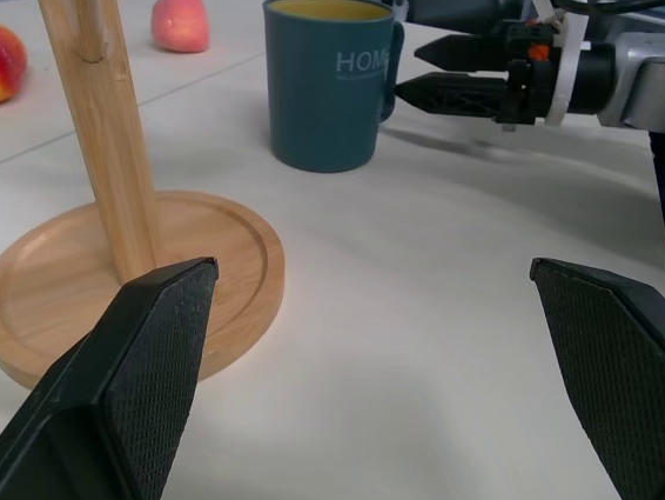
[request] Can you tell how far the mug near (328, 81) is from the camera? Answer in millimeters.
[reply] approx. 275 millimeters
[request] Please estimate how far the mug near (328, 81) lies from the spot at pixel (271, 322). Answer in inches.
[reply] approx. 5.9 inches
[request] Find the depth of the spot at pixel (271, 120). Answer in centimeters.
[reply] approx. 31.5 centimeters
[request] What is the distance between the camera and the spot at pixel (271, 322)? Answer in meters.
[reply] approx. 0.208 meters
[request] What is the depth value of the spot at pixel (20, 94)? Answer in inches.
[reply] approx. 14.6 inches
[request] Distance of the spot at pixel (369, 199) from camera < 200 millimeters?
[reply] no
